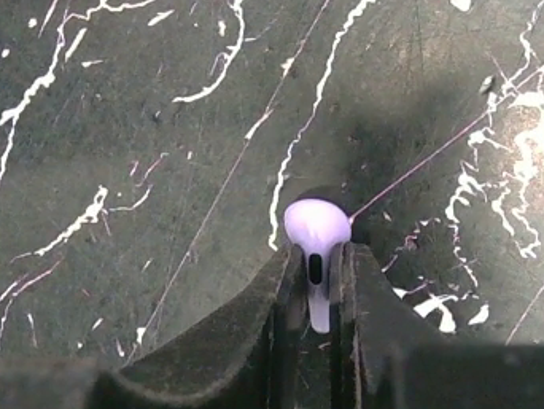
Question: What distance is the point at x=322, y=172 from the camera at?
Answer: Maybe 155 millimetres.

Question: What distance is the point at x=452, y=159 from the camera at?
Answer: Maybe 146 millimetres.

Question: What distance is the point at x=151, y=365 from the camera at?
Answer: Maybe 79 millimetres.

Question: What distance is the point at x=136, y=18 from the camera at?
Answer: Maybe 163 millimetres.

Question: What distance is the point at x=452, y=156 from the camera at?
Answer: Maybe 146 millimetres.

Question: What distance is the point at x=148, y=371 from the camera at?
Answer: Maybe 76 millimetres.

